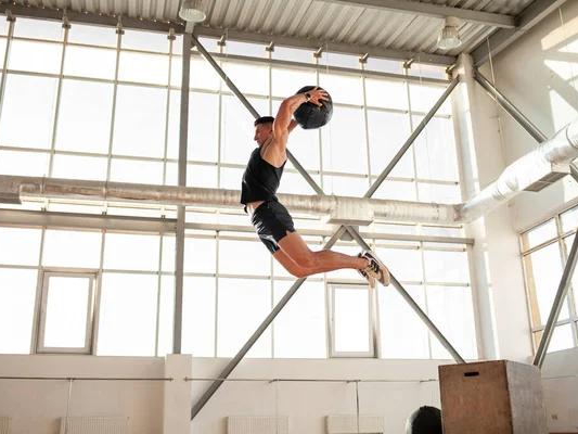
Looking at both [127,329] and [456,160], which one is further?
[456,160]

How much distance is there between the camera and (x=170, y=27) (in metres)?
14.6

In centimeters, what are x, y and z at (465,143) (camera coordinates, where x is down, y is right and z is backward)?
(-164, 395, -1554)

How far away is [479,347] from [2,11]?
38.9 ft

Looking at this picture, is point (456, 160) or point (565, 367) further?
point (456, 160)

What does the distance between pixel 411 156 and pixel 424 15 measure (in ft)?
10.5

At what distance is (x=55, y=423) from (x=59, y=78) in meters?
6.75

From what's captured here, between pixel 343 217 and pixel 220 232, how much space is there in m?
2.52

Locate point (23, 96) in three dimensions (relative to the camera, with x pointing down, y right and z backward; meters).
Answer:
(-2.42, -5.32, -13.89)

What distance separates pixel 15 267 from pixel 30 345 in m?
1.45

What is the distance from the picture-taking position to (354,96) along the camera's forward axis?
15.6 m

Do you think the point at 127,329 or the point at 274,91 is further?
the point at 274,91

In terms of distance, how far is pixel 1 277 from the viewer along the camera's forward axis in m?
12.5

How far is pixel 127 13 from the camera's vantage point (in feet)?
47.5

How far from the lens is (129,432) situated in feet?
39.2

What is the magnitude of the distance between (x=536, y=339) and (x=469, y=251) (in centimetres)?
226

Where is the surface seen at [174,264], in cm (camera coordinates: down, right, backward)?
(91, -221, -1333)

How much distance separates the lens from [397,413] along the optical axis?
43.7 ft

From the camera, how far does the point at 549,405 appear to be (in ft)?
42.3

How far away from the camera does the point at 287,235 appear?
6234 mm

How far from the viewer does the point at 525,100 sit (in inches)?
572
